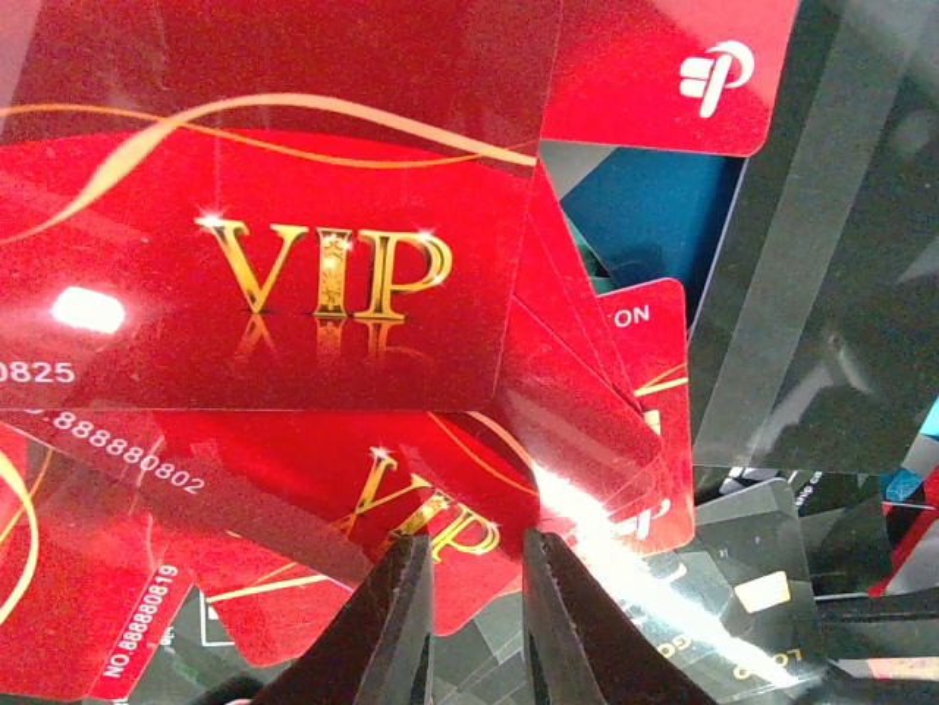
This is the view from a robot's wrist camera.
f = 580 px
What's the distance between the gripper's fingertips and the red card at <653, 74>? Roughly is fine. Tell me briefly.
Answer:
78 mm.
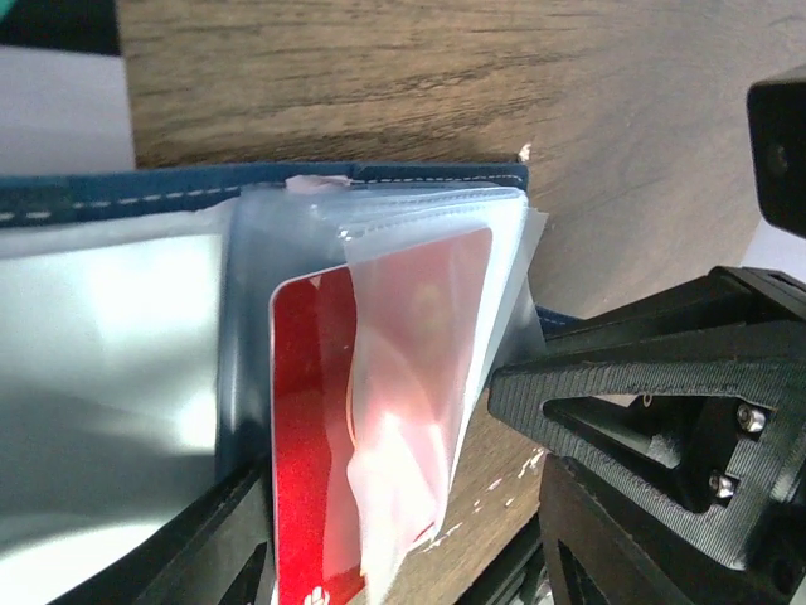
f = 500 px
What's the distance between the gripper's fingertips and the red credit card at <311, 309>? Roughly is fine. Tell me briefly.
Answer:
42 mm.
